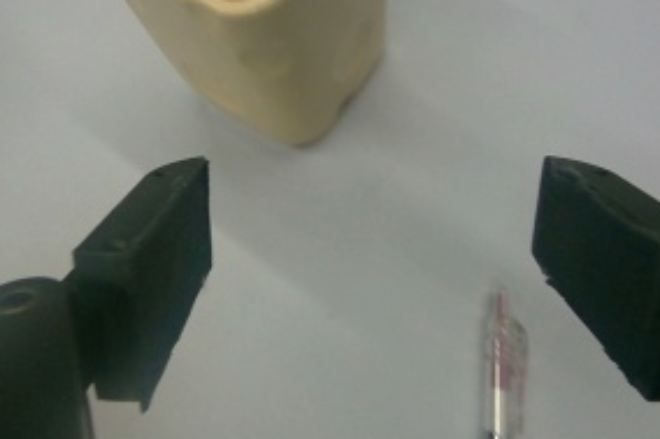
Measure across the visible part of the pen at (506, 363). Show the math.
Real size ≈ 1.7 cm
Endpoints: (483, 363), (525, 364)
Size in the image = √((525 - 483)² + (364 - 363)²) = 42 px
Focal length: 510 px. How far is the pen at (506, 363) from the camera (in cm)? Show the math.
Depth = focal length × real size / size in the image = 510 × 1.7 / 42 = 20.6 cm
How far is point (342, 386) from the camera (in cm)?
20.9
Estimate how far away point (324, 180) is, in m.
0.243
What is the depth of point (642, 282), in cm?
7.2
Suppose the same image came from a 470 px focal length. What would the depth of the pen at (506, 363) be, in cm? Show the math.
Depth = focal length × real size / size in the image = 470 × 1.7 / 42 = 19.0 cm
